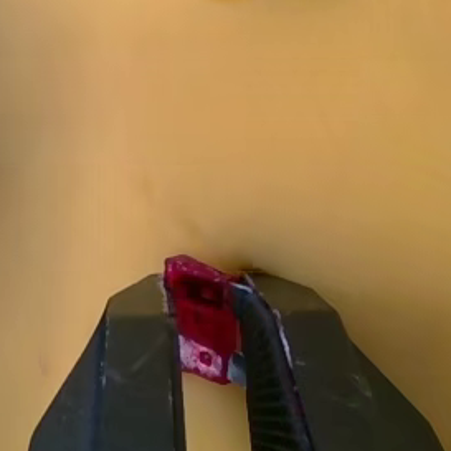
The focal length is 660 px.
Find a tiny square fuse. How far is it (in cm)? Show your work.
Pixel: (200, 318)
Endpoints: (200, 261), (204, 376)
Apparent size = √((204 − 200)² + (376 − 261)²) = 115 px
True size ≈ 1.8 cm
Depth = focal length × true size / apparent size = 660 × 1.8 / 115 = 10.3 cm
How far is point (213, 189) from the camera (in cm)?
9.7
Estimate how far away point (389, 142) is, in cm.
7.9
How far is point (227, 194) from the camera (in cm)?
9.5
